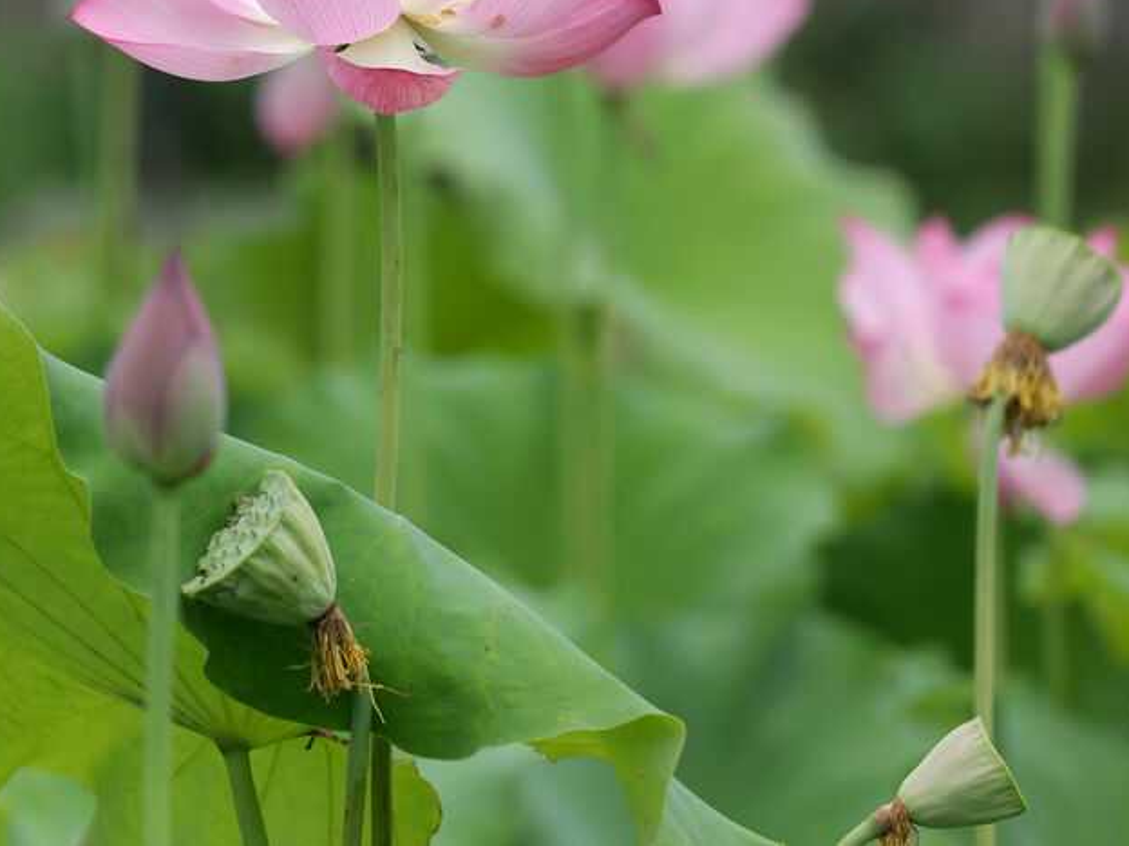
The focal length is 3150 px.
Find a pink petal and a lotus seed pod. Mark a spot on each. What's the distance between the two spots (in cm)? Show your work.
Pink petal: at (183, 33), depth ≈ 111.2 cm
Lotus seed pod: at (268, 557), depth ≈ 103.4 cm
Difference across the image ≈ 17.6 cm
Depth difference = 111.2 - 103.4 = 7.8 cm
Distance = sqrt(difference across the image^2 + depth difference^2) = sqrt(17.6^2 + 7.8^2) = 19.3 cm
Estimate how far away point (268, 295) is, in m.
2.04
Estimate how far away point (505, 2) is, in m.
1.10
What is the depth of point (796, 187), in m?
2.05
